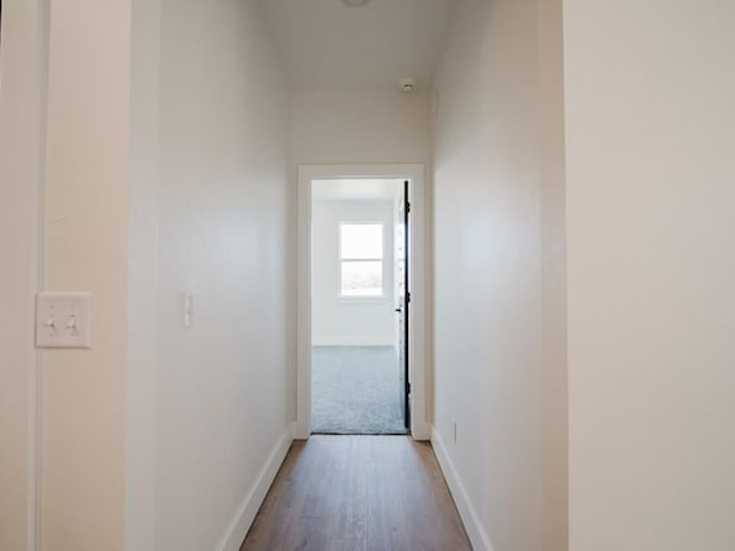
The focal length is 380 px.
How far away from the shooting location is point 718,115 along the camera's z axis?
0.93m

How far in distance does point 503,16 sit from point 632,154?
2.84ft

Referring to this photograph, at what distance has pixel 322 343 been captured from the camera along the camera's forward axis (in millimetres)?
7077

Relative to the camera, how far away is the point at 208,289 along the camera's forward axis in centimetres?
144

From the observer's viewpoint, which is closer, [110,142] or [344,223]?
[110,142]

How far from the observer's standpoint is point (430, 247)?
3026 mm

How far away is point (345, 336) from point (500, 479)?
5725mm

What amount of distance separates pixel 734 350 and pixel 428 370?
7.31ft

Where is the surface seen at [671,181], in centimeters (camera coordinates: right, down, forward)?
(71, -22, 92)

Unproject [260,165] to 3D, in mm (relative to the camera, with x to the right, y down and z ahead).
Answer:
(-617, -630, 2164)

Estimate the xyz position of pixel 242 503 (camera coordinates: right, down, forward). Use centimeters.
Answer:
(-61, 110, 182)

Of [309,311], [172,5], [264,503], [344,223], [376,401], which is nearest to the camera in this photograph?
[172,5]

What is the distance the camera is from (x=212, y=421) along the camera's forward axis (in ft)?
4.79

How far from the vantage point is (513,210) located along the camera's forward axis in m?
1.34

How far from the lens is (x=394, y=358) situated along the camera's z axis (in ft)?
19.7

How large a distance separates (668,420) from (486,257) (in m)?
0.87

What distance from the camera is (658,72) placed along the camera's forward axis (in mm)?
913

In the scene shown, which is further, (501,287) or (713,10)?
(501,287)

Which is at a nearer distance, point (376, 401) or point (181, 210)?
point (181, 210)

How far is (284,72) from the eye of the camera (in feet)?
9.06

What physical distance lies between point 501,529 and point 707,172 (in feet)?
4.38

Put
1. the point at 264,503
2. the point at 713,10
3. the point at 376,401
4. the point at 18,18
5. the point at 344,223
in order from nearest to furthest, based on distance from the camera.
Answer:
the point at 18,18, the point at 713,10, the point at 264,503, the point at 376,401, the point at 344,223

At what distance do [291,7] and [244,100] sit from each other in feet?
2.36
